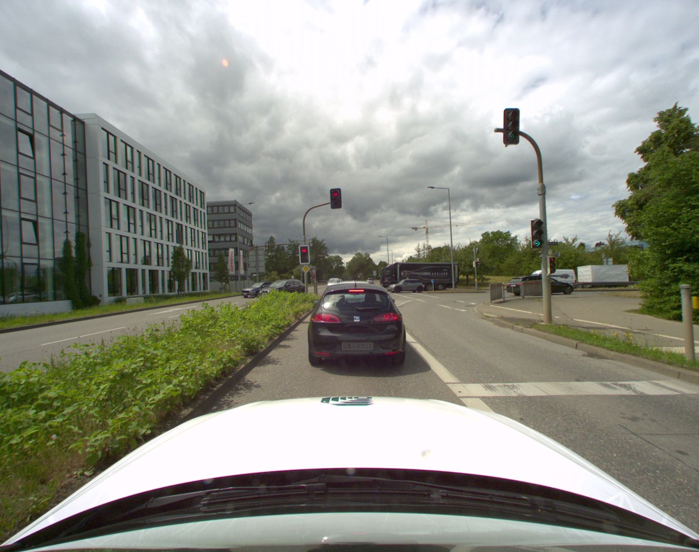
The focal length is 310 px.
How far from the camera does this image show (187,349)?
5328mm

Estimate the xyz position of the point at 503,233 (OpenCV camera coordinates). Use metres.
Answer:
(30.87, -8.48, 64.16)

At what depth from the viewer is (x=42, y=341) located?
8.51m

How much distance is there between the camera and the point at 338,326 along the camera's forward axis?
17.0ft

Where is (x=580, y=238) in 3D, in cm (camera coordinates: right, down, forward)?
(3967, -645, 5519)

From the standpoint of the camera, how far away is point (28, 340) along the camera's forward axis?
8.79 meters

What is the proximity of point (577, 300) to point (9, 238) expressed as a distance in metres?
43.1

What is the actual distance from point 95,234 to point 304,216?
2506 cm

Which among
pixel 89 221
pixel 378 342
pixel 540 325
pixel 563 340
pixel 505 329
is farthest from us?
pixel 89 221

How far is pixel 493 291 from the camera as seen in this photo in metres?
17.4

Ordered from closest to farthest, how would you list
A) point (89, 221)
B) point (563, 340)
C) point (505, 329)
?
point (563, 340) < point (505, 329) < point (89, 221)

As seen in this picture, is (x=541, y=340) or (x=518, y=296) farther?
(x=518, y=296)

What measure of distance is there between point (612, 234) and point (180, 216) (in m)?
66.4

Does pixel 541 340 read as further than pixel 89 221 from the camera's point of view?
No

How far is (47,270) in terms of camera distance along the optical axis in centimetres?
2624

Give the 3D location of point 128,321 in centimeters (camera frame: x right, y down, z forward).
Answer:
(-930, 186, 1292)

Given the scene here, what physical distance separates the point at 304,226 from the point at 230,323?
11.8 m

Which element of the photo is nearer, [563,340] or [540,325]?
[563,340]

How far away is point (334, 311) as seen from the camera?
5288mm

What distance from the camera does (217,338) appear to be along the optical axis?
655cm

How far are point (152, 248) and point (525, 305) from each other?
40876 millimetres

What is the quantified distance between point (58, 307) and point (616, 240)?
71465 millimetres

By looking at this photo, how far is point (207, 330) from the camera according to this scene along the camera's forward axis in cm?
709
